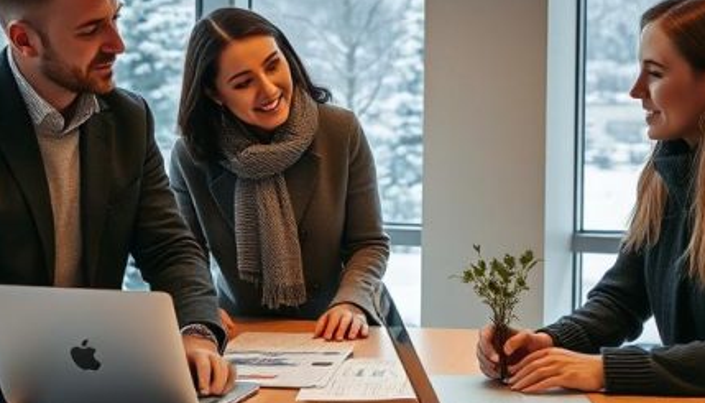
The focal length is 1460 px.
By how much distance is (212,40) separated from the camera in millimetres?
3217

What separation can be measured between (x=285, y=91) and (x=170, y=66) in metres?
2.22

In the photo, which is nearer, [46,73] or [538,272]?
[46,73]

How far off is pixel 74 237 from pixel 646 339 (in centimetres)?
235

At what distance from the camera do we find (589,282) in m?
5.05

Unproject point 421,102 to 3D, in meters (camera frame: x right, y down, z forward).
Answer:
(0.23, -0.34, 5.01)

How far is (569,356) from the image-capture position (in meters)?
2.31

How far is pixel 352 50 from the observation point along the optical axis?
5158 mm

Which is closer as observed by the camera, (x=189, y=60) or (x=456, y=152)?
(x=189, y=60)

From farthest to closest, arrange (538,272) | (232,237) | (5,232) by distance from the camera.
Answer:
(538,272) → (232,237) → (5,232)

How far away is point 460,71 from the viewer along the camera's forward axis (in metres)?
4.68

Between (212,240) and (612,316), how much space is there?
0.97 meters

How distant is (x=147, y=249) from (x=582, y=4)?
8.36 feet

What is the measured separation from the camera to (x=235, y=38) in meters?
3.20

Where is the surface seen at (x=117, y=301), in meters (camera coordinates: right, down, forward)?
(-0.31, 0.13, 1.88)

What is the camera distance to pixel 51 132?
8.89 feet

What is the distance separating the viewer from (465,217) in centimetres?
469

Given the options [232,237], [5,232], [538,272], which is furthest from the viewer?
[538,272]

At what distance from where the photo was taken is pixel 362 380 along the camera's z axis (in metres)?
2.35

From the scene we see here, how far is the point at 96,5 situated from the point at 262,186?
672mm

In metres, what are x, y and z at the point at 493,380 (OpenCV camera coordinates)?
(0.23, 0.29, 2.36)

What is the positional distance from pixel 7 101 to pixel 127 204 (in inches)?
12.2

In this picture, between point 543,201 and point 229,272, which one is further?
point 543,201
